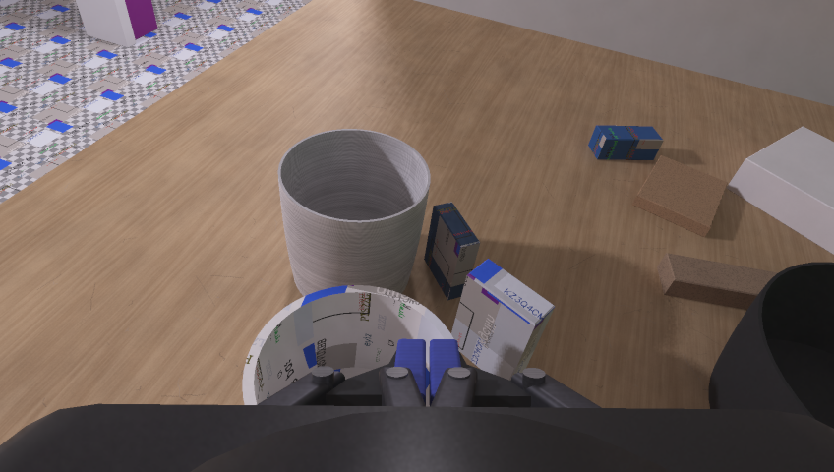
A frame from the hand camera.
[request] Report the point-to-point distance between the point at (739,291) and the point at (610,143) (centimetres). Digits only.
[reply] 17.5
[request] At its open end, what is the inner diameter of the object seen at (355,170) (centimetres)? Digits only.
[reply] 8.4
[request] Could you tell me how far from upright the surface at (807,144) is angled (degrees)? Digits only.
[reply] 90
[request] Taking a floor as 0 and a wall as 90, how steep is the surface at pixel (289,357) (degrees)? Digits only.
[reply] 86
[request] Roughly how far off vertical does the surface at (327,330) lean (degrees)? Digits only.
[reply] 3
